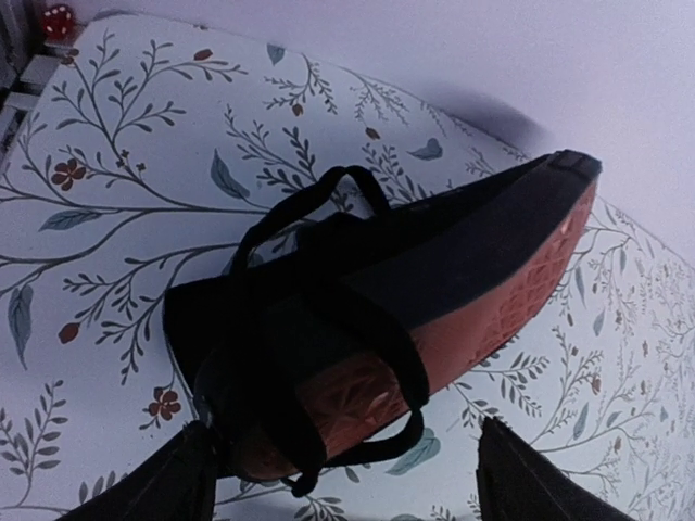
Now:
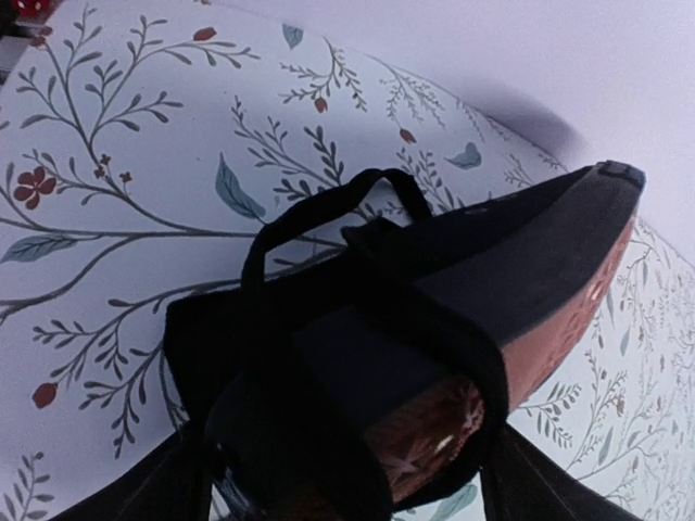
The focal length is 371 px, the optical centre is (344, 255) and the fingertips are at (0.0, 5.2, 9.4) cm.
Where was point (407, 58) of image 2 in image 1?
[375, 68]
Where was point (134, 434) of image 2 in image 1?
[138, 365]
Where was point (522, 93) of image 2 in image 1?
[484, 94]
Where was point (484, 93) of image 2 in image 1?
[448, 96]
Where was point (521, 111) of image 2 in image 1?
[484, 109]
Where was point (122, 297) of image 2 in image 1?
[135, 257]
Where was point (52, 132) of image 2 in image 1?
[82, 133]
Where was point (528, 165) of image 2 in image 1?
[490, 157]
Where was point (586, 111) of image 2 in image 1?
[547, 106]
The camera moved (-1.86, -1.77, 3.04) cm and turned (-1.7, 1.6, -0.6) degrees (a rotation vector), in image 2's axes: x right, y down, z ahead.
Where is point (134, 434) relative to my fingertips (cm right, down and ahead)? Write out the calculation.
Same point in image 1: (138, 365)
Lens distortion: too large to triangulate
Depth by eye ≈ 9.3 cm
Right of the camera ≈ -6.5 cm
Down from the camera ≈ 5.6 cm
Offset = (right, down, depth) − fingertips = (-6.5, 5.6, 9.3) − (0.0, 5.2, 9.4) = (-6.5, 0.4, -0.1) cm
Between the fingers? no
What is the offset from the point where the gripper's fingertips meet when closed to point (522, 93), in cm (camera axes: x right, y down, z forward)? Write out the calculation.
Same point in image 1: (484, 94)
Lens distortion: too large to triangulate
Depth by eye ≈ 18.2 cm
Right of the camera ≈ 10.2 cm
Down from the camera ≈ -9.3 cm
Offset = (right, down, depth) − fingertips = (10.2, -9.3, 18.2) − (0.0, 5.2, 9.4) = (10.2, -14.5, 8.8) cm
Between the fingers? no
